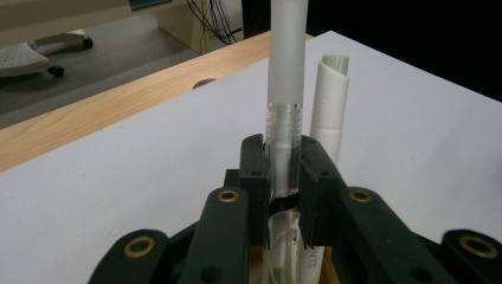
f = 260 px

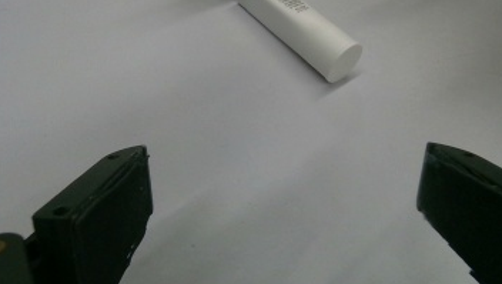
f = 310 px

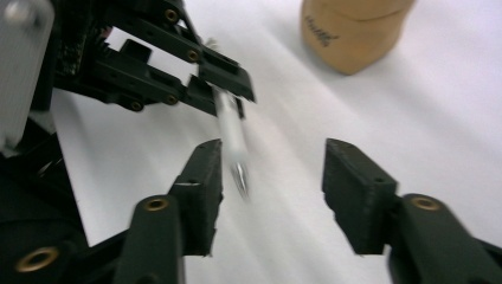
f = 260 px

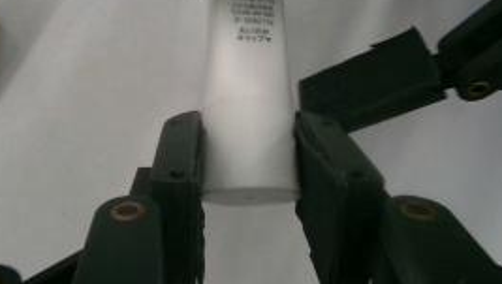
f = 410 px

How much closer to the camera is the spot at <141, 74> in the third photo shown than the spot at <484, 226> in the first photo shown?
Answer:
0.051 metres
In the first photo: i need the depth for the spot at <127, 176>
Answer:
0.226 metres
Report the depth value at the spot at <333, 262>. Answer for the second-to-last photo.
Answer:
0.167 metres
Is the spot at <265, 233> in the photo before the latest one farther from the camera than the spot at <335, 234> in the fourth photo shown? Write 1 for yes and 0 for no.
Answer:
1
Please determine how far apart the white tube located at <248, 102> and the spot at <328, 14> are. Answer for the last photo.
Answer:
0.127 metres
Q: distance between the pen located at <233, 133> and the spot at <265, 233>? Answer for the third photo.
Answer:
0.077 metres
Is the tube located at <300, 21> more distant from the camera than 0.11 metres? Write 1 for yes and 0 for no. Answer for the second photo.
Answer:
1
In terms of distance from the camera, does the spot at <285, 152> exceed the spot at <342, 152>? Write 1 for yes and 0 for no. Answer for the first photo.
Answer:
0
